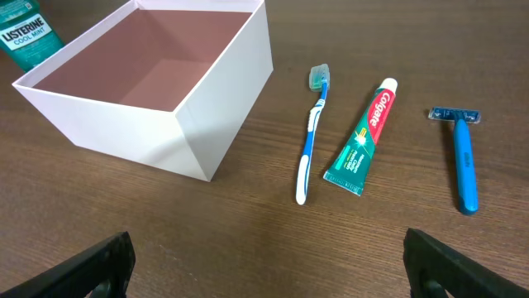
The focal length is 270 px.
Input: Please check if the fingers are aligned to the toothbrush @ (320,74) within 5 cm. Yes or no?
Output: No.
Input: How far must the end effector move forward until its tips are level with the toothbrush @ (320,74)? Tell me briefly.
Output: The toothbrush @ (320,74) is 26.2 cm ahead.
